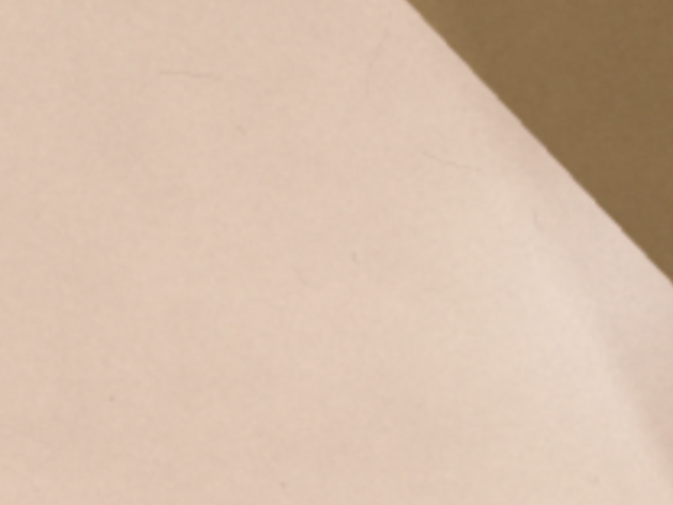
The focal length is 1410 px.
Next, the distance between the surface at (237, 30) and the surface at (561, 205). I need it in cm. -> 6.9
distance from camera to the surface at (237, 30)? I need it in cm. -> 24.8
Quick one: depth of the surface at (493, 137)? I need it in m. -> 0.258
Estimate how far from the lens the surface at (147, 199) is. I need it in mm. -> 273
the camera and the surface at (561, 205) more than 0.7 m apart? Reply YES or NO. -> NO
